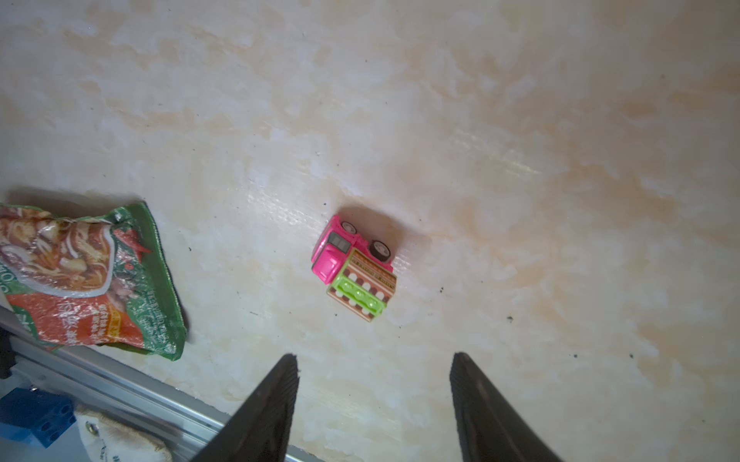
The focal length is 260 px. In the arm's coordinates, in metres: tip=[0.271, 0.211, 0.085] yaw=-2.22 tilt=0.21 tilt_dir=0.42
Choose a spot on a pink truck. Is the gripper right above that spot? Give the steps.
Pink truck: pixel (355, 268)
Where the gripper would land: (385, 294)
Error right in the image ≈ -0.015 m
Error up in the image ≈ 0.013 m
Image right, in the arm's axes = (cos(yaw), sin(yaw)) = (cos(-2.22), sin(-2.22)) = (-0.605, -0.797)
Image up, in the arm's axes = (-sin(yaw), cos(yaw)) = (0.797, -0.605)
Move = error right * image right + error up * image up = -0.015 * (-0.605, -0.797) + 0.013 * (0.797, -0.605) = (0.019, 0.004) m
Target = tip + move = (0.271, 0.211) + (0.019, 0.004) = (0.290, 0.215) m
Length of the move = sqrt(0.019^2 + 0.004^2) = 0.019 m
Lined up (within 0.02 m)? 0.019 < 0.02, so yes
